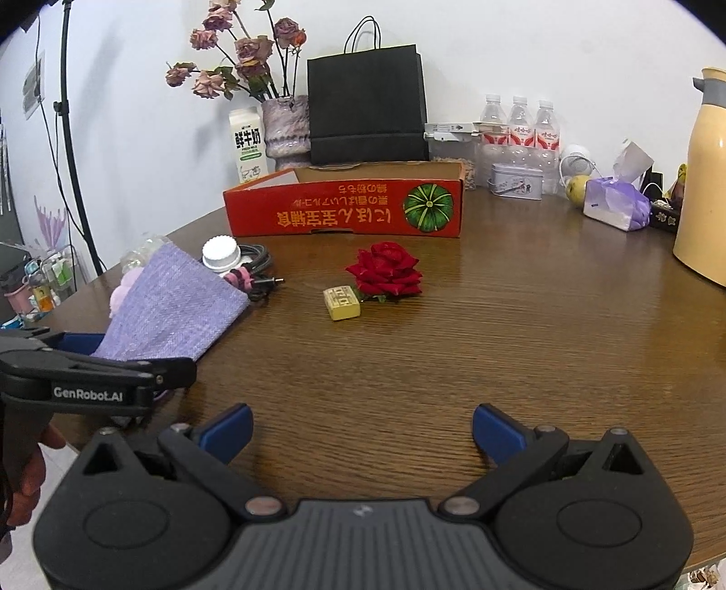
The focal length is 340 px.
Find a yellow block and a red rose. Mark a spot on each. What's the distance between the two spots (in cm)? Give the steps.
Yellow block: at (341, 302), depth ≈ 24.6 cm
Red rose: at (384, 271), depth ≈ 25.3 cm
Difference in the image plane ≈ 4.0 cm
Depth difference = 25.3 - 24.6 = 0.7 cm
Total distance = sqrt(difference in the image plane^2 + depth difference^2) = sqrt(4.0^2 + 0.7^2) = 4.1 cm
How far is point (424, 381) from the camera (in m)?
0.188
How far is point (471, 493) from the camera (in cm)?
6.0
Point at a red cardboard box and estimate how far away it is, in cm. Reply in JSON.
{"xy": [386, 197], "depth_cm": 37.8}
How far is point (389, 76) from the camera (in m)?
0.551
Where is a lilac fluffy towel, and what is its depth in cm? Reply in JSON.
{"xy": [177, 308], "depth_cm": 23.1}
